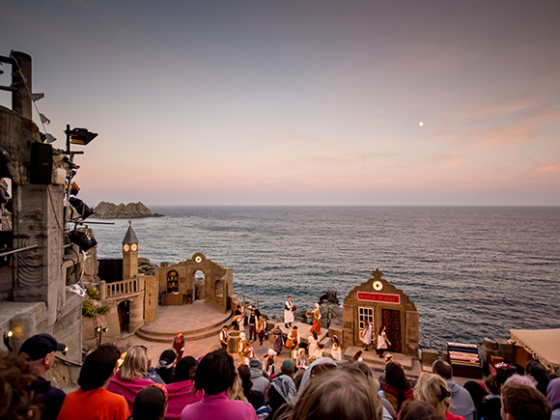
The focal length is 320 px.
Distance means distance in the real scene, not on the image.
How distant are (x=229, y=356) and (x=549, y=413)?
333cm

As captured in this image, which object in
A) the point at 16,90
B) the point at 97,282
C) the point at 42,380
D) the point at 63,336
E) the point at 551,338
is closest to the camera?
the point at 42,380

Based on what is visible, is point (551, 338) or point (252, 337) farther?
point (252, 337)

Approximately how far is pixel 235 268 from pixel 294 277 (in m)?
11.6

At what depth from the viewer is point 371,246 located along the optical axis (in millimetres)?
78495

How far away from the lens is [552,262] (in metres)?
58.9

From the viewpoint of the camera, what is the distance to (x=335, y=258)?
64499 millimetres

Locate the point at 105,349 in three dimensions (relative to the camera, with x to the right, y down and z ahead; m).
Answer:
(-1.92, 1.54, 3.60)

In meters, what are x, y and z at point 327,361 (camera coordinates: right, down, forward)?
(0.53, 1.66, 3.52)

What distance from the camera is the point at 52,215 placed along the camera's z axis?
22.8 feet

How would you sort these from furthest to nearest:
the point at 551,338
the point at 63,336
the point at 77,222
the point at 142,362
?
the point at 551,338 → the point at 77,222 → the point at 63,336 → the point at 142,362

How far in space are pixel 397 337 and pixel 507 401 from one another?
12723 millimetres

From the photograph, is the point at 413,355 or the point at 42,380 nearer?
the point at 42,380

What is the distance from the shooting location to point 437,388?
377 centimetres

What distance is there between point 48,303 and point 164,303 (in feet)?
51.7

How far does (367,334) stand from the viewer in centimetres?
1515

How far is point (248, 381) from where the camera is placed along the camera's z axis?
205 inches

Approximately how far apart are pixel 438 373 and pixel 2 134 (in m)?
8.79

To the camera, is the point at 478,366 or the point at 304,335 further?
the point at 304,335

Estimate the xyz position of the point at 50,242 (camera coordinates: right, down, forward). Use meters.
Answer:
(-4.78, 0.69, 6.83)

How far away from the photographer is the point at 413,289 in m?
42.1

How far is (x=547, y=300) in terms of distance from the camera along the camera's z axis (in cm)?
3724

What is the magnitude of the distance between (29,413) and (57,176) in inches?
234
